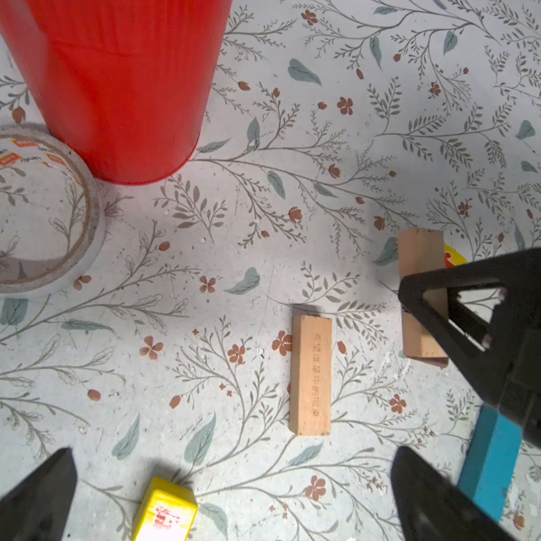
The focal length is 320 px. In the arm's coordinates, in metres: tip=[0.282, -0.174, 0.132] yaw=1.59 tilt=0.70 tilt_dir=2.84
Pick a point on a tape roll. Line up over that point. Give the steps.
Tape roll: at (7, 199)
Where the gripper would land: (182, 404)
Gap right in the picture ≈ -0.112 m
Gap up in the picture ≈ 0.120 m
Picture right, in the arm's axes = (cos(yaw), sin(yaw)) = (cos(1.59), sin(1.59)) = (-0.019, 1.000)
Picture up, in the arm's axes = (-sin(yaw), cos(yaw)) = (-1.000, -0.019)
Move = gap right · picture right + gap up · picture up = -0.112 · (-0.019, 1.000) + 0.120 · (-1.000, -0.019) = (-0.118, -0.114) m
Target = tip + move = (0.282, -0.174) + (-0.118, -0.114) = (0.164, -0.288) m
Length of the move = √((-0.118)² + (-0.114)²) = 0.164 m
Already lined up (within 0.02 m)? 0.164 ≥ 0.02, so no
